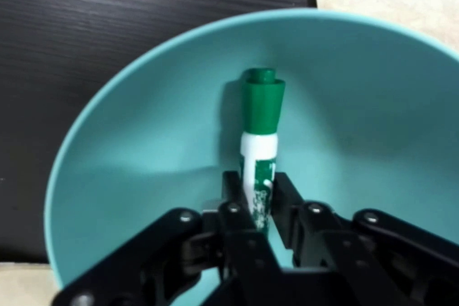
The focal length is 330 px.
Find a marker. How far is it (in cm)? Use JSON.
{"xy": [264, 88], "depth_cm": 13.2}
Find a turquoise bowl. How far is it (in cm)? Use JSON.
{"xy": [379, 132], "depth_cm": 15.2}
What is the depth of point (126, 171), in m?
0.149
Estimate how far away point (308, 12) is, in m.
0.094
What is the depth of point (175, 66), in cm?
11.0
